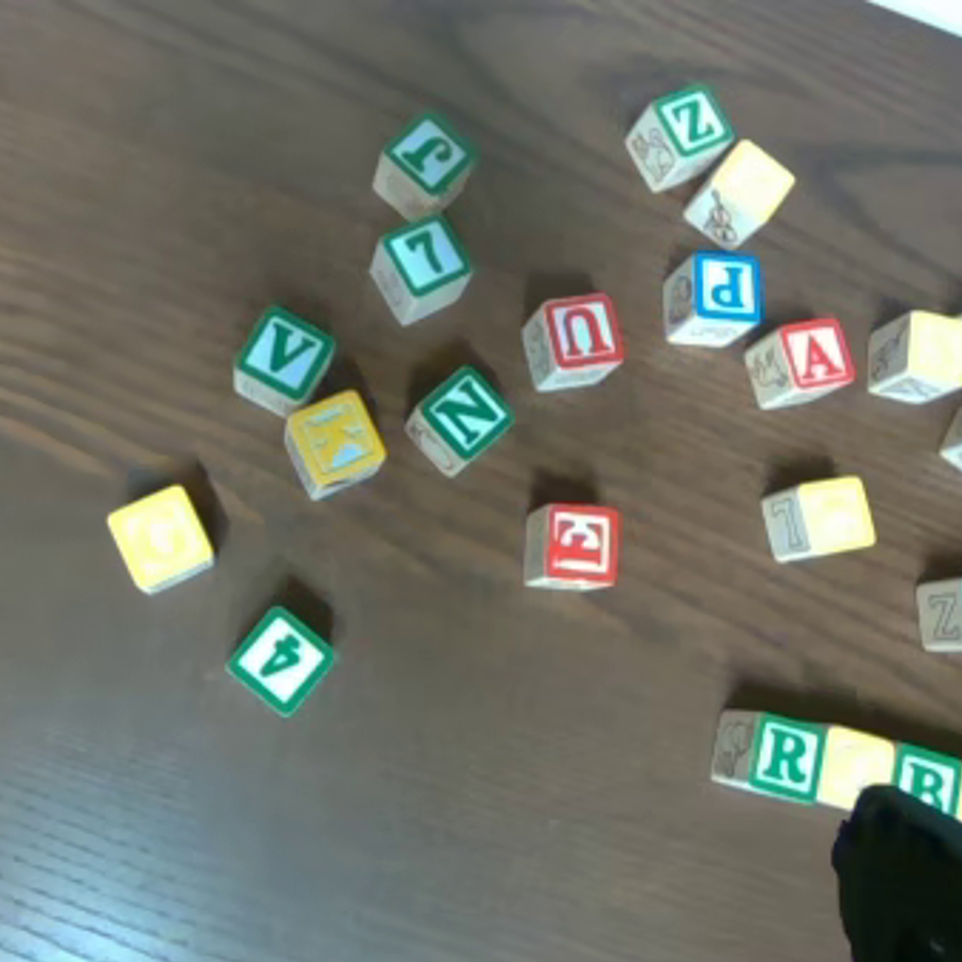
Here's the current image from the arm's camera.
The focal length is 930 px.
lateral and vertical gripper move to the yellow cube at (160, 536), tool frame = 82 mm left; 85 mm down
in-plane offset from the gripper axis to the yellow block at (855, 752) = 188 mm right; 174 mm down
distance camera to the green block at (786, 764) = 361 mm
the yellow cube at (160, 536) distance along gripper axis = 231 mm
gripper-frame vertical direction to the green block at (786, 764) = down
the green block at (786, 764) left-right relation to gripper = right
